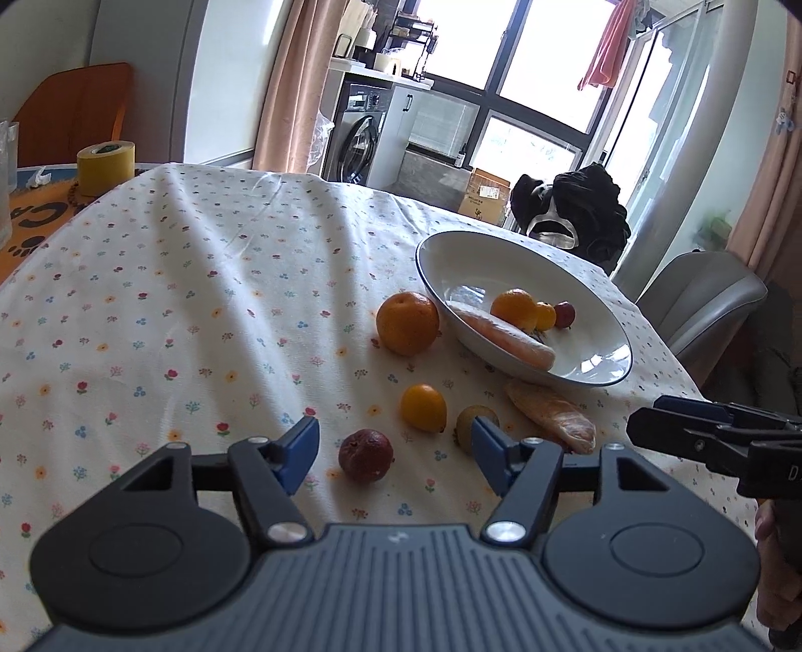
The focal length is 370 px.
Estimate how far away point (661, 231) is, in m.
1.040
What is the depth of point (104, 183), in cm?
30.7
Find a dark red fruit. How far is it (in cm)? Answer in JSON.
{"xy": [366, 451], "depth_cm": 16.2}
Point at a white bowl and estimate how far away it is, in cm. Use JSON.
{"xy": [460, 266], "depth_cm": 34.0}
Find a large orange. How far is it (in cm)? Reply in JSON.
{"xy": [407, 320], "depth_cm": 23.4}
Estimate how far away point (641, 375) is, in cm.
32.6
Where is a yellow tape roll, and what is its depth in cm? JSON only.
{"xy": [107, 164], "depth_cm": 29.7}
